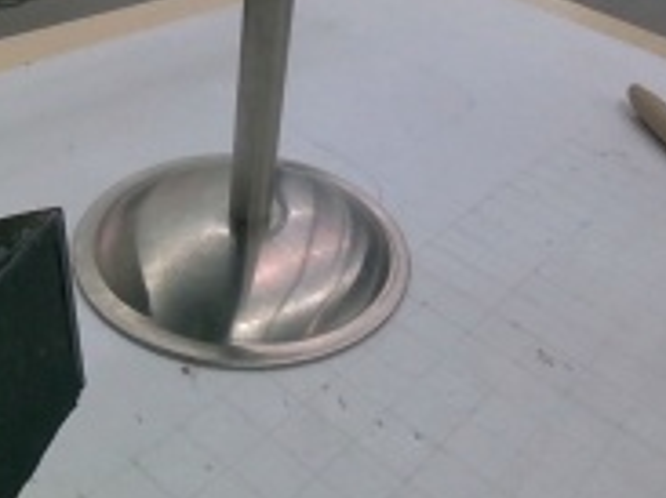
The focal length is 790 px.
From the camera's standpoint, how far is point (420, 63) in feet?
1.798

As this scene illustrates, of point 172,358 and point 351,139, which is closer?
point 172,358

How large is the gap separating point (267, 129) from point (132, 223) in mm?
84

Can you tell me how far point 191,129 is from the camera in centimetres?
43.9

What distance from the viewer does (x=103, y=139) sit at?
1.376 ft

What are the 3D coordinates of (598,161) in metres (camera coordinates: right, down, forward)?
(0.162, -0.053, 0.470)

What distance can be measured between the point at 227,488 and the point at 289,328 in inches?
2.93

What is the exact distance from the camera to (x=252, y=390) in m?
0.300

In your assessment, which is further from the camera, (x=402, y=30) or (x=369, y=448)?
(x=402, y=30)

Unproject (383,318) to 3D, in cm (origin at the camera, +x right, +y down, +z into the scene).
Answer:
(2.2, 2.9, 33.5)

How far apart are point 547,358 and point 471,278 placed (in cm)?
5.5

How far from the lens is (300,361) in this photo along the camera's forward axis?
0.312m

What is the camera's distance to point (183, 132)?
43.6 centimetres

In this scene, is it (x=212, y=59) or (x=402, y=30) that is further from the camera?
(x=402, y=30)

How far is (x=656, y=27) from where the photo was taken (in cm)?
249.7

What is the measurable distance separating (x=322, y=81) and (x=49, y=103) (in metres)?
0.165

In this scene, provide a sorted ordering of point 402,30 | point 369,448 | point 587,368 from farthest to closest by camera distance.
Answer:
1. point 402,30
2. point 587,368
3. point 369,448

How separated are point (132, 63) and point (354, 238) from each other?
0.210 m

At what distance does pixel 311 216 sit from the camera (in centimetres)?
38.0

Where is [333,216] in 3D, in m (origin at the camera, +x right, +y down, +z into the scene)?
(0.000, -0.016, 0.383)

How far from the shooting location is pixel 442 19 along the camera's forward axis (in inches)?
24.20

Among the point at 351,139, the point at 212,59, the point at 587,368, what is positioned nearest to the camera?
the point at 587,368

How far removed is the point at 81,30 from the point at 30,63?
0.185ft
